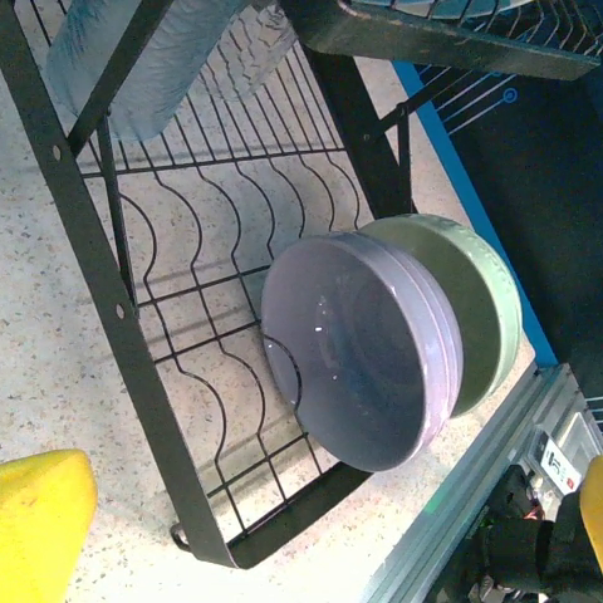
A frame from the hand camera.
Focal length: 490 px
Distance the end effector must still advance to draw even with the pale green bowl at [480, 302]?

20.6 centimeters

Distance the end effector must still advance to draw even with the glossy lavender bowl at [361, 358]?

23.4 centimeters

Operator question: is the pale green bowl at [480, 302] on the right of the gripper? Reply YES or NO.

YES

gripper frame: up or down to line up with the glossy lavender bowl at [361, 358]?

Down

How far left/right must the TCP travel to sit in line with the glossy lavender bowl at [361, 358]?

Right: 1.8 centimeters

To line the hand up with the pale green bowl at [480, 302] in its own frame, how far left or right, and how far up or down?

Right: 9.0 centimeters and down: 6.7 centimeters

